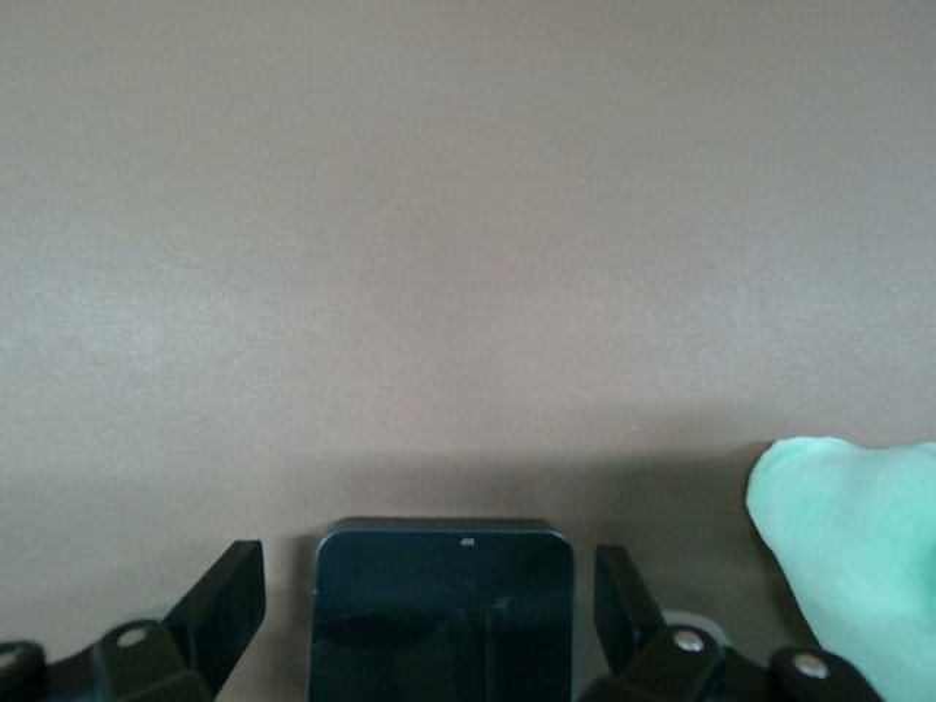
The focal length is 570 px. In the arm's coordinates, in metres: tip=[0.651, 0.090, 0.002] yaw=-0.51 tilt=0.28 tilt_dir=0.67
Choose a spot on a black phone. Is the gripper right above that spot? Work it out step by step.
Black phone: pixel (443, 584)
Going straight down, the gripper lands at: (434, 559)
Gap right in the image ≈ 0.003 m
Gap up in the image ≈ -0.007 m
Image right, in the arm's axes = (cos(yaw), sin(yaw)) = (cos(-0.51), sin(-0.51)) = (0.873, -0.488)
Image up, in the arm's axes = (-sin(yaw), cos(yaw)) = (0.488, 0.873)
Move = gap right × image right + gap up × image up = 0.003 × (0.873, -0.488) + (-0.007) × (0.488, 0.873) = (-0.001, -0.008) m
Target = tip + move = (0.651, 0.090) + (-0.001, -0.008) = (0.650, 0.082) m
Distance to move = √((-0.001)² + (-0.008)²) = 0.008 m
Lined up (within 0.02 m)? 0.008 < 0.02, so yes
